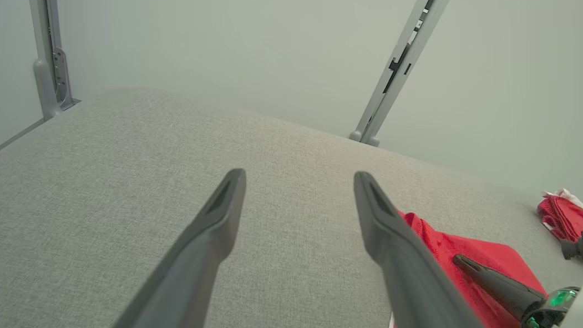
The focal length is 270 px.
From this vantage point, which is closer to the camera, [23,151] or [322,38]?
[23,151]

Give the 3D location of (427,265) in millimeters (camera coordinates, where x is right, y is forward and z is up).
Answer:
(35, 68, -26)

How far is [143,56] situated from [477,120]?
3.603 ft

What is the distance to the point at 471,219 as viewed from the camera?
435mm

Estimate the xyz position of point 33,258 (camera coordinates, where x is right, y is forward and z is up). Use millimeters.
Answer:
(-213, 213, -78)

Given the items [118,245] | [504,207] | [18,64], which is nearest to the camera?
[118,245]

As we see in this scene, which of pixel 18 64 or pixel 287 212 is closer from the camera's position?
pixel 287 212

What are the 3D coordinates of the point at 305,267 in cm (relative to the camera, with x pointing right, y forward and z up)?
(1.5, 27.6, -10.6)

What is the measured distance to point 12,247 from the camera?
214 millimetres

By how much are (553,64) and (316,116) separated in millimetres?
736

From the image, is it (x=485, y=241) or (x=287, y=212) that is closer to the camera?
(x=287, y=212)

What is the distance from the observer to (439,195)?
18.32 inches

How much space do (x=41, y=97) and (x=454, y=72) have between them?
120.6 centimetres

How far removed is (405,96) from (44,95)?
107.0cm

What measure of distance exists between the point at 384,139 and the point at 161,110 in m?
0.757

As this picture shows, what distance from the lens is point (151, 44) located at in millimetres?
802

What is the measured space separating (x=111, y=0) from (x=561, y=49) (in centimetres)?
130.6

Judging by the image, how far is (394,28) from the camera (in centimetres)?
76.4

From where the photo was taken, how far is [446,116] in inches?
35.64

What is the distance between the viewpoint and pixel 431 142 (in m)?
0.962

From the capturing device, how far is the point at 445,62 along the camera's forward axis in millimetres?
812

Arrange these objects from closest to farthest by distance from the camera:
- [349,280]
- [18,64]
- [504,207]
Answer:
[349,280] → [504,207] → [18,64]

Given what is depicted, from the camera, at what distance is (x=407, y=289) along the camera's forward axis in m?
0.065
